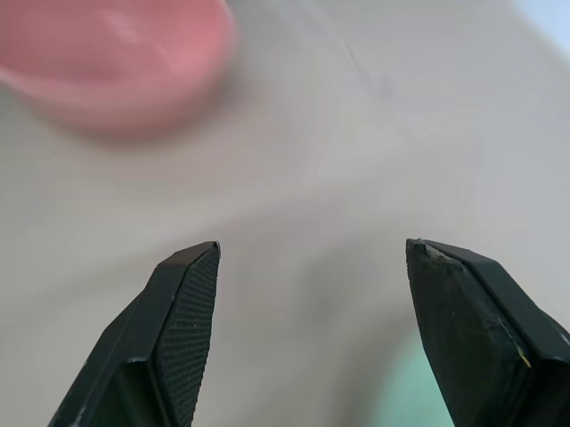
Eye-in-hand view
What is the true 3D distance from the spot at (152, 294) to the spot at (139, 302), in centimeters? Roughly 0.3cm.
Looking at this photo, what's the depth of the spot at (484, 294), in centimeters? Roughly 6.7cm.
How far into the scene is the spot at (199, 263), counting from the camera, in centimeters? Roughly 8.2cm.
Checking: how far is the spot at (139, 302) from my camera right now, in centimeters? Roughly 6.7cm.
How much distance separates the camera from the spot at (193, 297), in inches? Roughly 3.0in.
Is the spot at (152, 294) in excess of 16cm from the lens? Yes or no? No.
